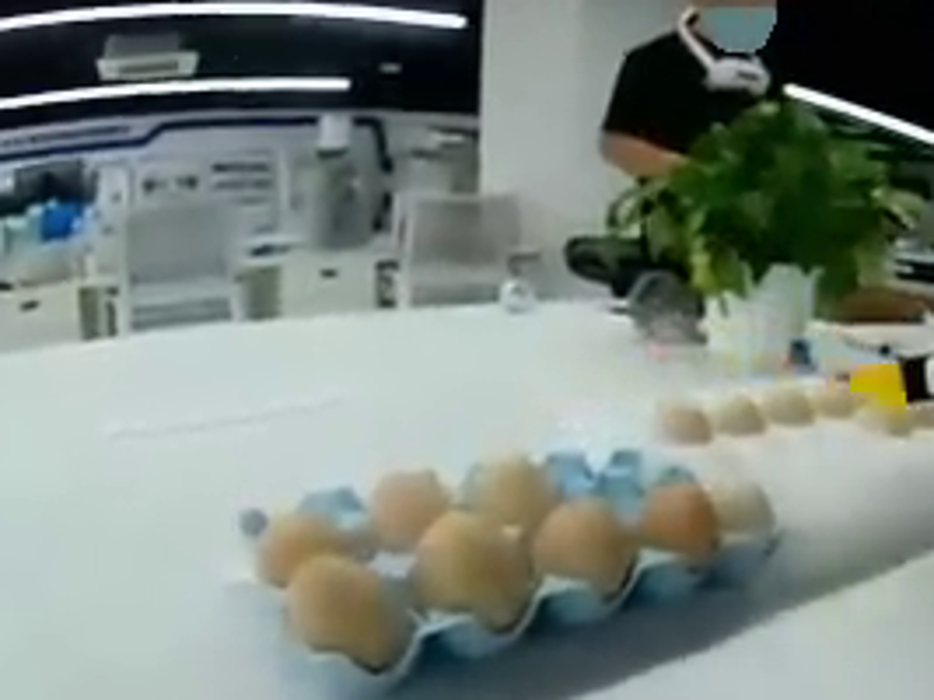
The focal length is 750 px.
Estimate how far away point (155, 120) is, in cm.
580.9
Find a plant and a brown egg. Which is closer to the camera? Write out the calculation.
Plant: at (774, 187), depth ≈ 80.3 cm
Brown egg: at (578, 544), depth ≈ 29.8 cm
Compare the depths: 29.8 < 80.3
Closer: brown egg
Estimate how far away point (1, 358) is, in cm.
89.2
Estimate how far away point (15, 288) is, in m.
2.146
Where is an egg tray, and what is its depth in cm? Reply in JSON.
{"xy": [456, 638], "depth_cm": 28.1}
